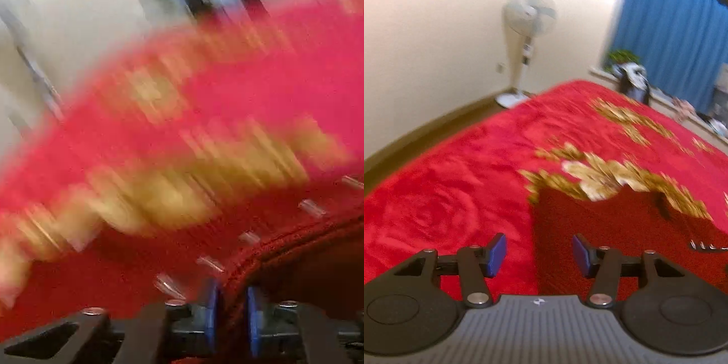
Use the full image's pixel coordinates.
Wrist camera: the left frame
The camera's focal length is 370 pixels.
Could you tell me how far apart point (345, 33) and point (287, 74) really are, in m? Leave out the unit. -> 0.223
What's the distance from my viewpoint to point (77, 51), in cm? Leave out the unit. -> 187.6
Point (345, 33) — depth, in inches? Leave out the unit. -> 26.9
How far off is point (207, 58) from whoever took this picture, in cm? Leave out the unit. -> 85.4
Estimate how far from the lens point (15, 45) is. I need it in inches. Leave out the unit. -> 65.5
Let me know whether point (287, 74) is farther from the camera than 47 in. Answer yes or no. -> no
